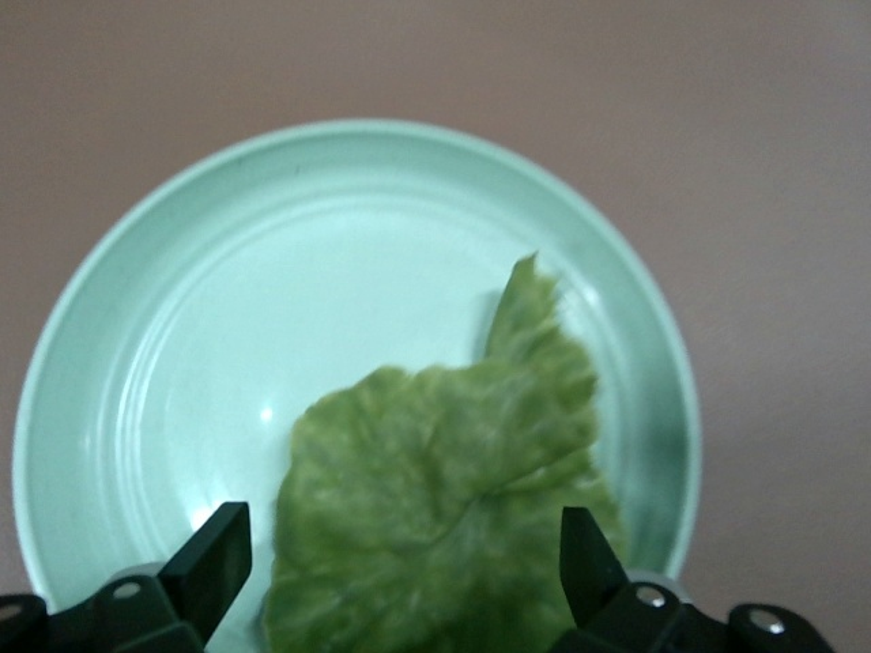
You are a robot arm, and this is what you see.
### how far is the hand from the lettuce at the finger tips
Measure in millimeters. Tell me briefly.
Looks like 18 mm.

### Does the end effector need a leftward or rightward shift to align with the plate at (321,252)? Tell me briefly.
Easy: left.

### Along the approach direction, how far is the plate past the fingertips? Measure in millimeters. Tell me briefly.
Around 36 mm forward.

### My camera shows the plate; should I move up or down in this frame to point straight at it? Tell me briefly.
Up, in the image.

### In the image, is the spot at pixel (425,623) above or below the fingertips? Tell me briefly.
The spot at pixel (425,623) appears below the fingertips in the image.

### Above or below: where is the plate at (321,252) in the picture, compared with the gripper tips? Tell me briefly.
In the picture, the plate at (321,252) is above the gripper tips.

